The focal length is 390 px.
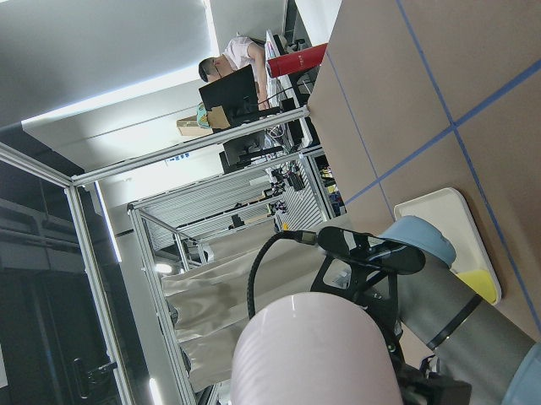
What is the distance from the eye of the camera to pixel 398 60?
748 millimetres

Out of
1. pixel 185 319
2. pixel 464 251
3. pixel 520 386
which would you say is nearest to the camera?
pixel 520 386

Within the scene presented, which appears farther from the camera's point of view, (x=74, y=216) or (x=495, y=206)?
(x=74, y=216)

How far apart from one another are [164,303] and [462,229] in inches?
60.45

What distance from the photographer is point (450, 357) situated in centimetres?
40.1

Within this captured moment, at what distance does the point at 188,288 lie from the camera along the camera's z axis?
74.39 inches

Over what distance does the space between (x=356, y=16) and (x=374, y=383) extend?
84.7cm

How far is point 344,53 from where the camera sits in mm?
983

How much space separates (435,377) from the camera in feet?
0.889

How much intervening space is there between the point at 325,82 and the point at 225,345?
1.315 meters

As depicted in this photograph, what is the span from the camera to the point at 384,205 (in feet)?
3.462

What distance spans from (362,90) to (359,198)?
0.390 m

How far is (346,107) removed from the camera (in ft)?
3.594

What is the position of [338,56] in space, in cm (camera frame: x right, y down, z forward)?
(17.7, -38.4, 103.2)

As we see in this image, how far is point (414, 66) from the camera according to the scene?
2.295ft

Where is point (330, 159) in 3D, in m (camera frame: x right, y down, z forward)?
(0.213, -0.149, 1.403)

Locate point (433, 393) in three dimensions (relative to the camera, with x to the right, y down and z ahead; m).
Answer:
(0.102, 0.122, 0.247)

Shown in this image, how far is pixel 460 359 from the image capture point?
15.46 inches

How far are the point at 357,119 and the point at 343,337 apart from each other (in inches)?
35.96

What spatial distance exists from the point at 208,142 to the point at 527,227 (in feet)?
3.622

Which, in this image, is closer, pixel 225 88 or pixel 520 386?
pixel 520 386

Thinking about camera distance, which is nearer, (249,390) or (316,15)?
(249,390)

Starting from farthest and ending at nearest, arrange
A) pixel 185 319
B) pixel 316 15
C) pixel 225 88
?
1. pixel 225 88
2. pixel 185 319
3. pixel 316 15
